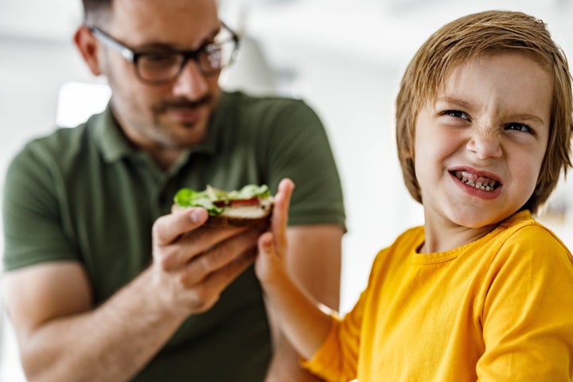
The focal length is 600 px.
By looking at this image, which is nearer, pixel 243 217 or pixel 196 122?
pixel 243 217

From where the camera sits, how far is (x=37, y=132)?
4375 mm

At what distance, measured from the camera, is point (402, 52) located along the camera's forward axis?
5.19 meters

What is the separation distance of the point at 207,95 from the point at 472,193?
886 millimetres

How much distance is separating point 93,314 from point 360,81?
4.69 m

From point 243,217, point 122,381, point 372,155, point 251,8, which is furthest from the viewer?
point 372,155

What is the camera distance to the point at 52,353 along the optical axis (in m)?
1.34

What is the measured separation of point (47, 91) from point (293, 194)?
140 inches

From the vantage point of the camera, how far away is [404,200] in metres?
5.82

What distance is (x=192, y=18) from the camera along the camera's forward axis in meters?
1.39

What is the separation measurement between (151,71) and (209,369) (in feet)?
2.39

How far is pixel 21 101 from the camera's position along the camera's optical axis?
14.0 ft

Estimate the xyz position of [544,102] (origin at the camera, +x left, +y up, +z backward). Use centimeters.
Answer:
(-30, 10, -69)

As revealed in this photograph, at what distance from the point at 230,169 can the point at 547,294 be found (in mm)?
970

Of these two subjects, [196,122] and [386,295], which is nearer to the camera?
[386,295]

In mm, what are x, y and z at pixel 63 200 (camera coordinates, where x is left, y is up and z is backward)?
(538, -24, -1451)

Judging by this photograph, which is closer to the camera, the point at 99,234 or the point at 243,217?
the point at 243,217

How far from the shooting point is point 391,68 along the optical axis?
556 centimetres

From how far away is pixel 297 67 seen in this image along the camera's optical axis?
5.32m

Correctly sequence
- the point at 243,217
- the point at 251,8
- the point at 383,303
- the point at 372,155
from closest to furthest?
the point at 383,303, the point at 243,217, the point at 251,8, the point at 372,155

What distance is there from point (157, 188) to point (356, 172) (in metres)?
4.45

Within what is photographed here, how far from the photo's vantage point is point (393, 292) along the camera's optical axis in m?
0.83

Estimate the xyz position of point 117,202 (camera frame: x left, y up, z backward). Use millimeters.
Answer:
(418, -29, -1488)
